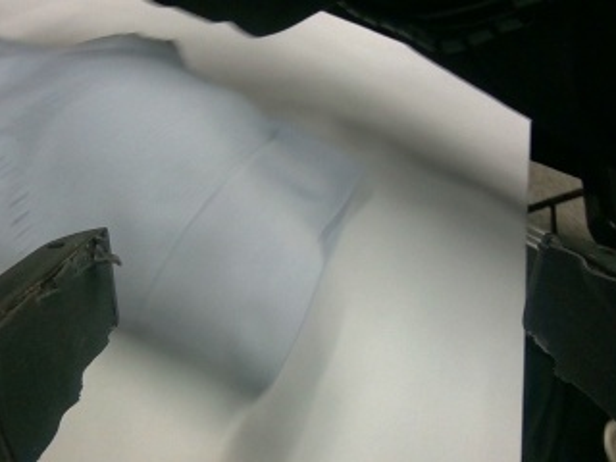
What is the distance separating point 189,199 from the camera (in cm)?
17.0

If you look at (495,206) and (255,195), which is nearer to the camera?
(255,195)

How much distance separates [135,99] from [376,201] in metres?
0.15

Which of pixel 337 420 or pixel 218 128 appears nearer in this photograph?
pixel 337 420

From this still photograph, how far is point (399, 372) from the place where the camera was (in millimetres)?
198

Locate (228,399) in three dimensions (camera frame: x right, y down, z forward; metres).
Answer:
(-0.033, 0.070, 0.170)

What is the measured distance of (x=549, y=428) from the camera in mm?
198

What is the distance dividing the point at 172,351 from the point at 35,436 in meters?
0.11

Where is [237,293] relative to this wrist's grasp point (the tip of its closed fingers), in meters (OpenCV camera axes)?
(-0.031, 0.018, 0.052)

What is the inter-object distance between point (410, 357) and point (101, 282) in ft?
0.53

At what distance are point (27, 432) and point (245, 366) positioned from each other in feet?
0.36

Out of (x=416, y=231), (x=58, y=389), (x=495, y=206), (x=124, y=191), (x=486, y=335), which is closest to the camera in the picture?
(x=58, y=389)

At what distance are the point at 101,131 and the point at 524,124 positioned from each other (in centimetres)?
34.7

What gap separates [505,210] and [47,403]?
0.29 m

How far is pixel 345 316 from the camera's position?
20.9 cm

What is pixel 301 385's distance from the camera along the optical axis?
0.18 metres

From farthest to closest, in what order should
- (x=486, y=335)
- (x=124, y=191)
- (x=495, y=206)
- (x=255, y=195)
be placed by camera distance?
(x=495, y=206), (x=486, y=335), (x=255, y=195), (x=124, y=191)

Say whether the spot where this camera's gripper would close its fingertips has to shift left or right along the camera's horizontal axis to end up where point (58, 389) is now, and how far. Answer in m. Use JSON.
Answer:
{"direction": "left", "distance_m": 0.045}

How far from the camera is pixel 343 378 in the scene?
189 mm

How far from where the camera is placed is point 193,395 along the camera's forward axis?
16.7 centimetres

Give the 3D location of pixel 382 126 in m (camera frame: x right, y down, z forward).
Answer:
(0.056, -0.080, 0.321)

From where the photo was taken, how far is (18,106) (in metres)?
0.17

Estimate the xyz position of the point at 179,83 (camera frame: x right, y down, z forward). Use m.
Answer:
(-0.065, -0.075, 0.208)

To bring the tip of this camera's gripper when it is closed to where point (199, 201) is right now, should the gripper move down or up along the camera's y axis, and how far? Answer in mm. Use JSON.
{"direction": "up", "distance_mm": 20}

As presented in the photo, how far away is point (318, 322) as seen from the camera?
0.20 m

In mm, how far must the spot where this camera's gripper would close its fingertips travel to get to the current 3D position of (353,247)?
127
